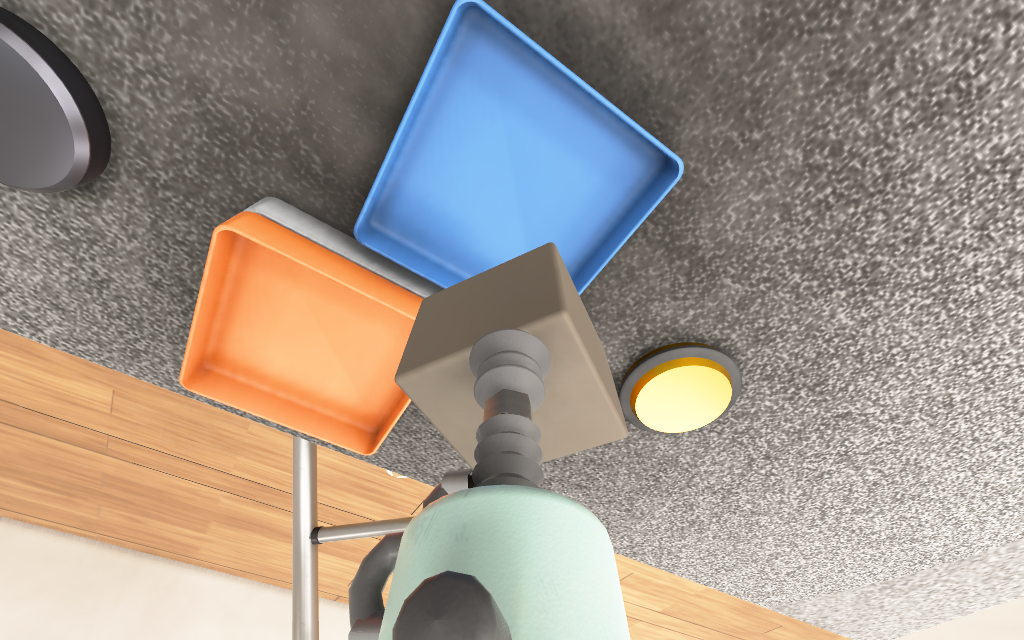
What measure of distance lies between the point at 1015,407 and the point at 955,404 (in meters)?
0.061

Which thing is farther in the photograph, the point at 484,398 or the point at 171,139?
the point at 171,139

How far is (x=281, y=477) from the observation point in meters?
1.699

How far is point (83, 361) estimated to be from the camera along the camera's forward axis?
135.4 cm

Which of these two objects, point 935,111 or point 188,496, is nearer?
point 935,111

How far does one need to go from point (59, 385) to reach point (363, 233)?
1.874 metres

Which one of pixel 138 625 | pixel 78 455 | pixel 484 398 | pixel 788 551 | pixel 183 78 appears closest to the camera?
pixel 484 398

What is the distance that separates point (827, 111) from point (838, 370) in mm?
239

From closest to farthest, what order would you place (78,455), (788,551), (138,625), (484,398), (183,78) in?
(484,398), (183,78), (788,551), (78,455), (138,625)

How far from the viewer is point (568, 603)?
0.055 metres

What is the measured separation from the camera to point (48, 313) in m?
0.352

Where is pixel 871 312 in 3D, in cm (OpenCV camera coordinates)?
(30.2, -0.6, 34.3)

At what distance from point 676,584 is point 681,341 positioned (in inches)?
95.47

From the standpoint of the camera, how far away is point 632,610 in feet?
7.819

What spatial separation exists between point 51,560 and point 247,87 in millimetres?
2826

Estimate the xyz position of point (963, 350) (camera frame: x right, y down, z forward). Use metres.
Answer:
(0.403, 0.027, 0.364)

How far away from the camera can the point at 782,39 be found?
238 mm

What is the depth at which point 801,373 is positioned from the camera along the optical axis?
381mm

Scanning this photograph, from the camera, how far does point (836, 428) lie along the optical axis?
0.423 meters

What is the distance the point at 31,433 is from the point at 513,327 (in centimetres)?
237.2

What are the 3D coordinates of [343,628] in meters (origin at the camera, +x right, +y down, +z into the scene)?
(-0.943, 1.726, 2.283)

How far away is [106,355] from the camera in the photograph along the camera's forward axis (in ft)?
1.238

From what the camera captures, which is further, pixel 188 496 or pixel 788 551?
pixel 188 496
